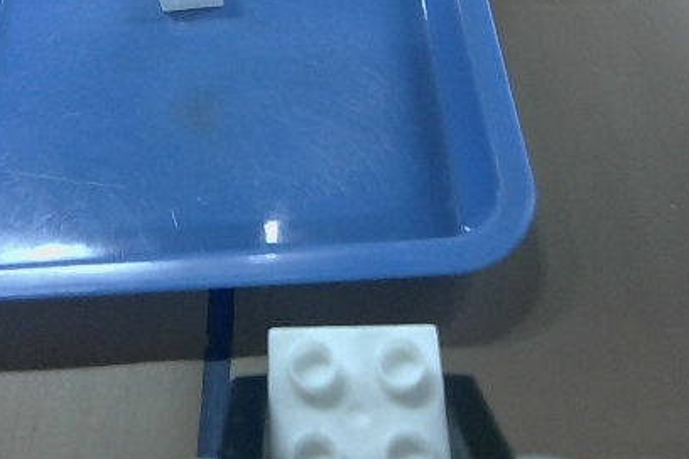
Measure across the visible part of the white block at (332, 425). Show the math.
Physical size ≈ 3.1 cm
Opposite edges: (269, 427), (446, 423)
Size in the image = √((446 − 269)² + (427 − 423)²) = 177 px
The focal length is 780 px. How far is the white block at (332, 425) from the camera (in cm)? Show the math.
Distance from the camera = focal length × physical size ÷ size in the image = 780 × 3.1 ÷ 177 = 13.7 cm
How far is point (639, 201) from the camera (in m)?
0.32
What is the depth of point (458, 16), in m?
0.34
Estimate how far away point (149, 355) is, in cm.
29.2
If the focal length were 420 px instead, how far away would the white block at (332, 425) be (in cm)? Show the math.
Distance from the camera = focal length × physical size ÷ size in the image = 420 × 3.1 ÷ 177 = 7.4 cm
